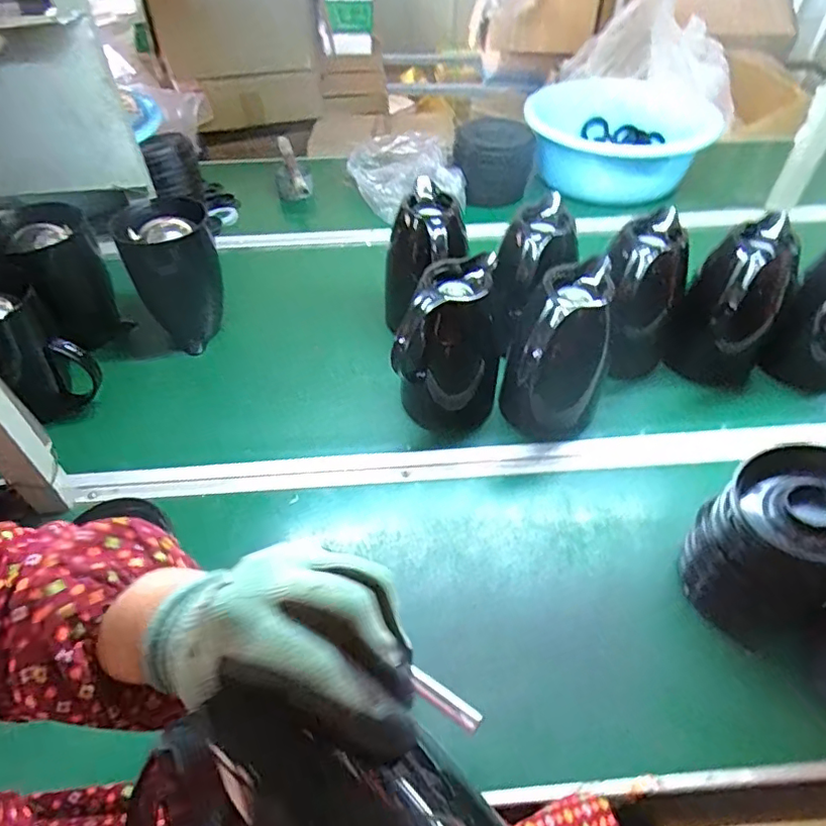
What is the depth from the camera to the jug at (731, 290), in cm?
75.5
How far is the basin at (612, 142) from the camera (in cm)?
118.8
